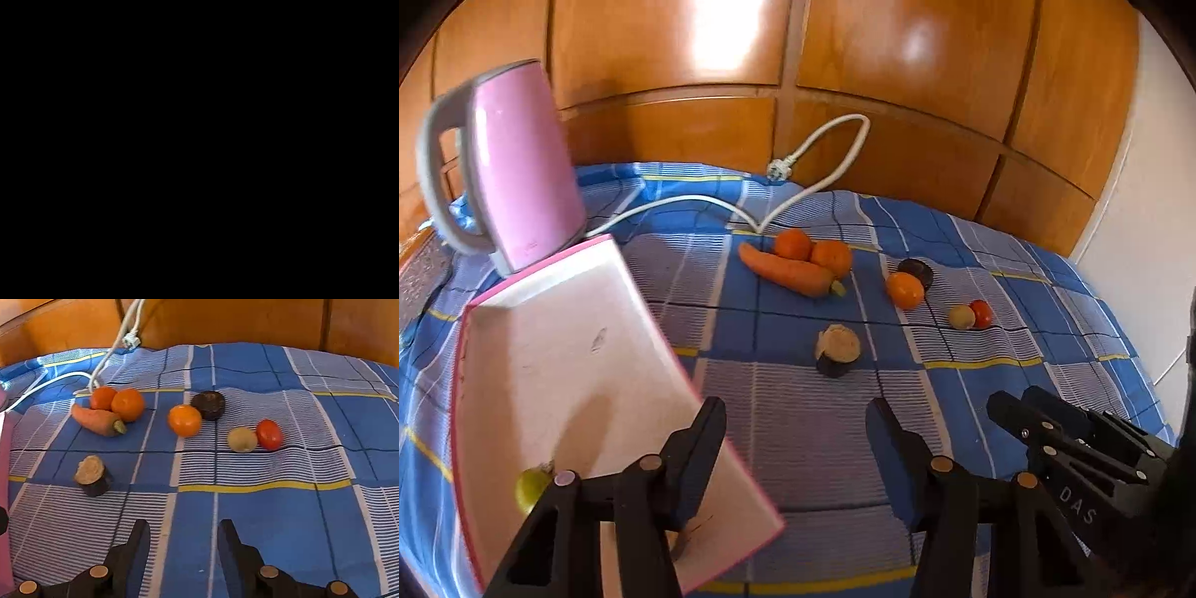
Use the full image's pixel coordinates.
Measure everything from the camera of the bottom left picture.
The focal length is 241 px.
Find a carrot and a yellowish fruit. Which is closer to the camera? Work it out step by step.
Carrot: at (95, 420), depth ≈ 26.1 cm
Yellowish fruit: at (243, 440), depth ≈ 21.9 cm
Comparison: 21.9 < 26.1
Answer: yellowish fruit
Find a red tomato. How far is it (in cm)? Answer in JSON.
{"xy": [270, 434], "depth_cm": 21.6}
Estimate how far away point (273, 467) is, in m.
0.212
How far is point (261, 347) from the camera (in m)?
0.365
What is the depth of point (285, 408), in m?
0.265
